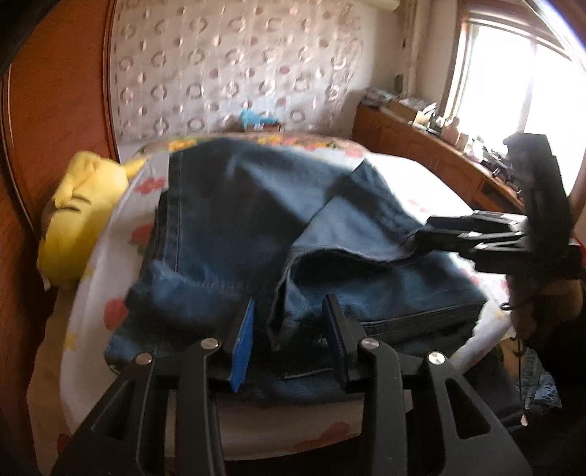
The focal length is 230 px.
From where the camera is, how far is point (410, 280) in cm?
16.7

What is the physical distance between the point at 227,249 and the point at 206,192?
7.5 cm

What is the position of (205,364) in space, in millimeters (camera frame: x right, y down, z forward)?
(-28, 41, 63)

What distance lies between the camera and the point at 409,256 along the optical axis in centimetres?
18.0

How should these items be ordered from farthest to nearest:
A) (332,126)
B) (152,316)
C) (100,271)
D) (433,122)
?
(332,126) > (433,122) > (100,271) > (152,316)

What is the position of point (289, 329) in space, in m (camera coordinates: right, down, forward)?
(-0.001, 0.047, 0.116)

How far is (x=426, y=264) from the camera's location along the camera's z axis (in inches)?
7.09

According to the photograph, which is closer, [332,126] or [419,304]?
[419,304]

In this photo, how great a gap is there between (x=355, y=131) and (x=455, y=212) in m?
2.102

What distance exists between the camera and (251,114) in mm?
1746

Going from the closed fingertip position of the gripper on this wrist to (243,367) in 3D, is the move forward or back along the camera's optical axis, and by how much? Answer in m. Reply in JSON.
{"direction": "back", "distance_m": 0.053}

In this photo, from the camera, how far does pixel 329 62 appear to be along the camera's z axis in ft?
5.087

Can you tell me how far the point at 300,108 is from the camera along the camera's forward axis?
6.042ft

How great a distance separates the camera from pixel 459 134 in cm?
121.0

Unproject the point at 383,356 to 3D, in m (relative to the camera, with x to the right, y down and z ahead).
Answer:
(0.032, 0.039, 0.066)

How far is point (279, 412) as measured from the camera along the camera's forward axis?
11.7 cm

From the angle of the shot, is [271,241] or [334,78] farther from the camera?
[334,78]

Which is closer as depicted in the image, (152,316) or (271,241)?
(152,316)

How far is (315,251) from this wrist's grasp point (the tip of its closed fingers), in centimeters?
4.4

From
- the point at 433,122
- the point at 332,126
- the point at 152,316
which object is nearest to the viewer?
the point at 152,316

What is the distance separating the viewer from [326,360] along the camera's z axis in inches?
4.99

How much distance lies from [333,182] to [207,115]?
6.288 ft

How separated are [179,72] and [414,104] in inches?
80.38

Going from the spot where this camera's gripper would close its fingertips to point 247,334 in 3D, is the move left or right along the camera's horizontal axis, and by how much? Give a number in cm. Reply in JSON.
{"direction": "left", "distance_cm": 1.8}

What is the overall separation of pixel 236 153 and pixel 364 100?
7.543 feet

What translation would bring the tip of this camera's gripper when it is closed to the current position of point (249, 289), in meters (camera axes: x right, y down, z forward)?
(-0.029, -0.002, 0.025)

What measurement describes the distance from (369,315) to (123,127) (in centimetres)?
228.0
